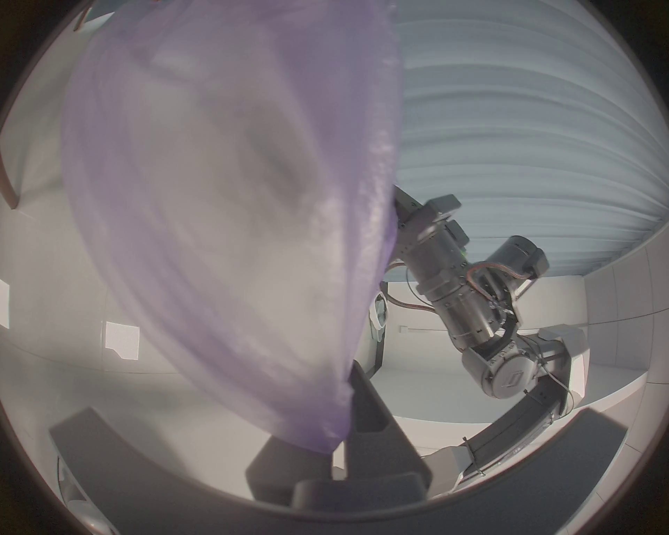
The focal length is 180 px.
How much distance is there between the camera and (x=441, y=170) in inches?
22.44

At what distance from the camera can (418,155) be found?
53.3cm

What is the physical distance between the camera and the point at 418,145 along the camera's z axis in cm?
49.9

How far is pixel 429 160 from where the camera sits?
1.780 ft

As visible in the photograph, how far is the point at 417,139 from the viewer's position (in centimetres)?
47.9

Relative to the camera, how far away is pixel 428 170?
58.8cm

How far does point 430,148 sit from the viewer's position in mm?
497
